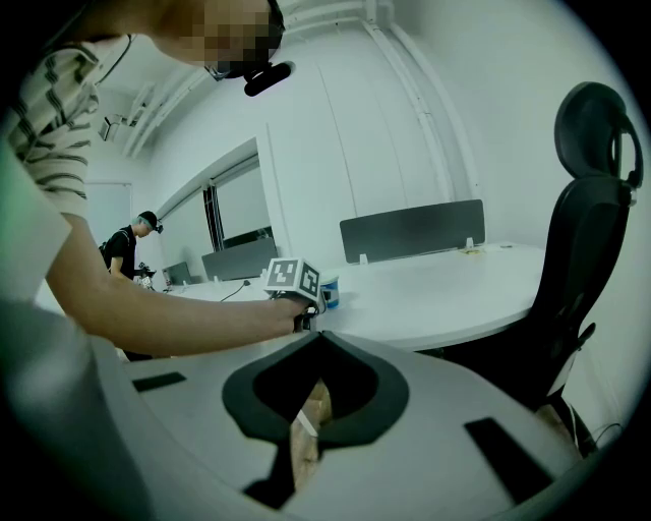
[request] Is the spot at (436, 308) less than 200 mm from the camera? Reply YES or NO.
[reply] NO
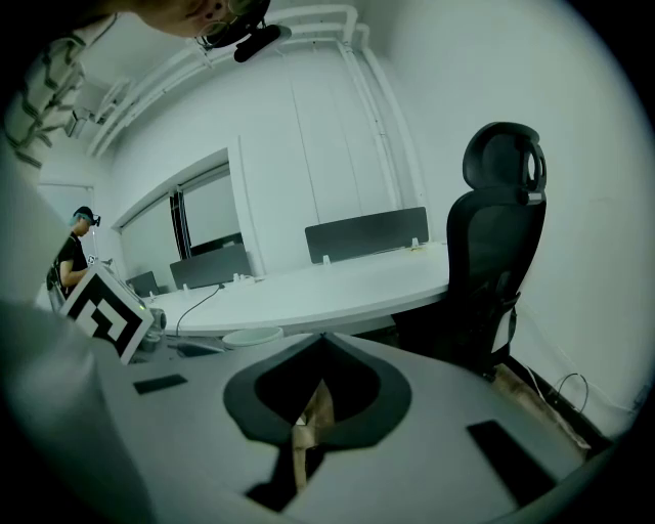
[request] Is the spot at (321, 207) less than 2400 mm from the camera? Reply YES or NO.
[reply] YES
